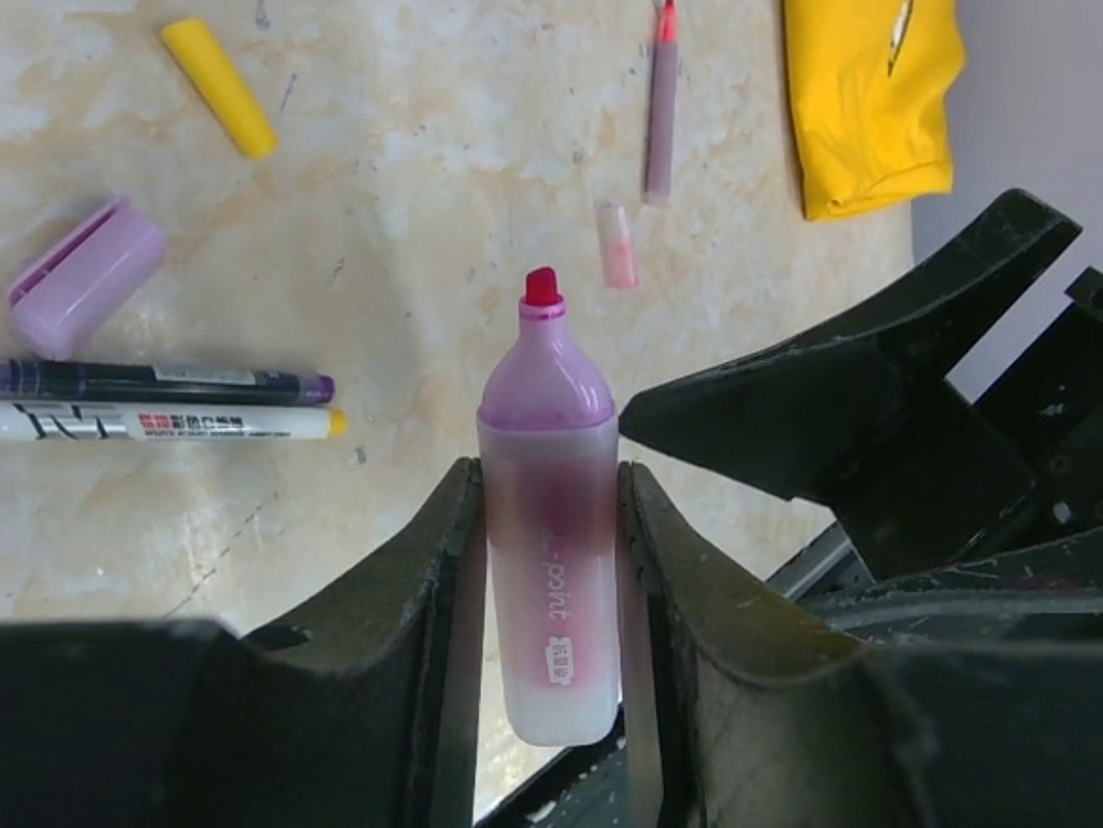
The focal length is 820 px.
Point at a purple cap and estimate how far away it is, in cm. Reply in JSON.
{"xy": [91, 270], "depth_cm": 19.9}
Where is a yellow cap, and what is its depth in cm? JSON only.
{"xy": [187, 36], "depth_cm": 22.5}
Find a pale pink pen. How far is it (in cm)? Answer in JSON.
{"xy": [547, 412], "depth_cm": 12.9}
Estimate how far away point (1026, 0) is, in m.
0.667
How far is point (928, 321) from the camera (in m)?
0.202
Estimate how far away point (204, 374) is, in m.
0.233
